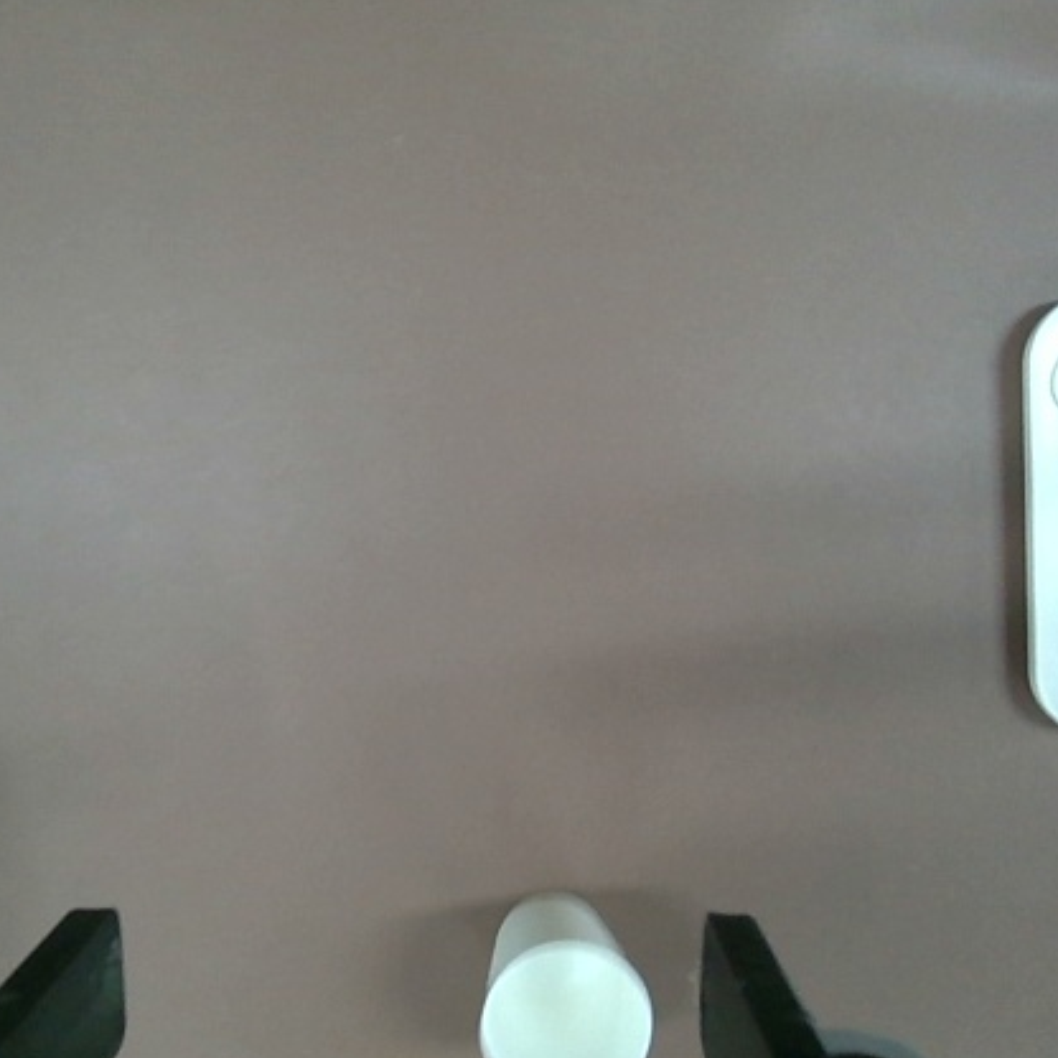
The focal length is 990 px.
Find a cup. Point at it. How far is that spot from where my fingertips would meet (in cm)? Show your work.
Where the fingertips would meet: pixel (411, 966), depth: about 16.4 cm
Cup: pixel (568, 1013), depth: about 43.3 cm
Ahead = object depth - fingertip depth = 43.3 - 16.4 = 26.9 cm
Right of the fingertips: about 5.2 cm
Down from the fingertips: about 12.3 cm
Distance = sqrt(ahead^2 + right^2 + down^2) = sqrt(26.9^2 + 5.2^2 + 12.3^2) = 30.0 cm
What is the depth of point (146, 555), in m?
0.500
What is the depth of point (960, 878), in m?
0.522
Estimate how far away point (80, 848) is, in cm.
51.6
